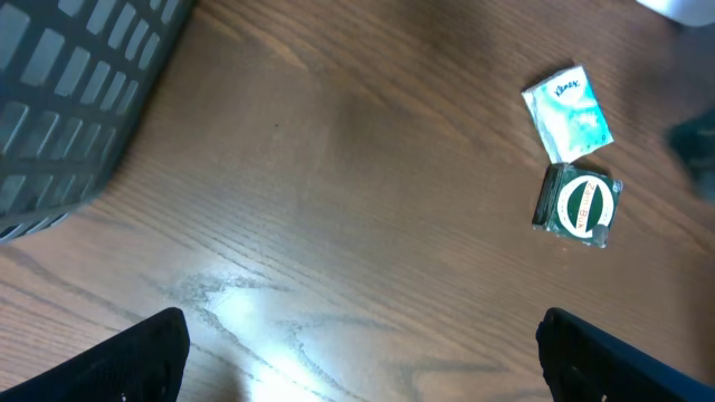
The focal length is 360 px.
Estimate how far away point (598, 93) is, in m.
0.35
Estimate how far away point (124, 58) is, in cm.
22.4
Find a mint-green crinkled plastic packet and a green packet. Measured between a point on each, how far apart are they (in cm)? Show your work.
Mint-green crinkled plastic packet: pixel (570, 121), depth ≈ 33.1 cm
Green packet: pixel (574, 213), depth ≈ 32.4 cm
Offset across the image ≈ 8.5 cm
Depth offset = 33.1 − 32.4 = 0.7 cm
Distance = √(offset across the image² + depth offset²) = √(8.5² + 0.7²) = 8.5 cm
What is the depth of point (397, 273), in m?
0.33
